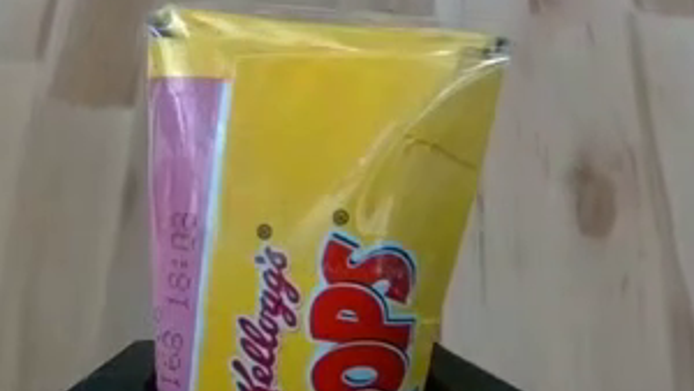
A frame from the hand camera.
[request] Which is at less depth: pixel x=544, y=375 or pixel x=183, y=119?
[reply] pixel x=183, y=119
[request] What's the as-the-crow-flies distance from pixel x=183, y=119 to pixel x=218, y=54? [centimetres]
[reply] 0.8
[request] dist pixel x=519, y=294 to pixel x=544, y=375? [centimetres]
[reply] 3.3
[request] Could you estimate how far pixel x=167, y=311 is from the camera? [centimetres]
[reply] 8.6
